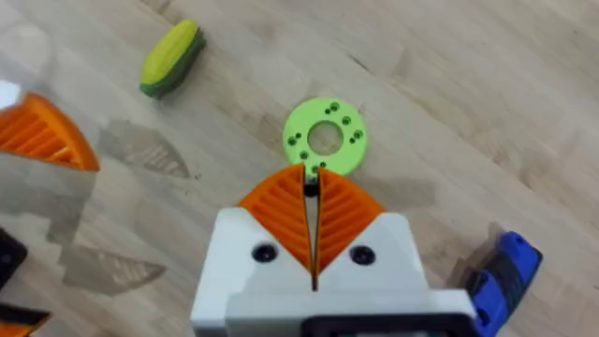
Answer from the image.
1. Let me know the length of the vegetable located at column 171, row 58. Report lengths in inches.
~3.4 in.
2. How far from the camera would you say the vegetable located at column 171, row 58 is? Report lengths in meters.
~0.347 m.
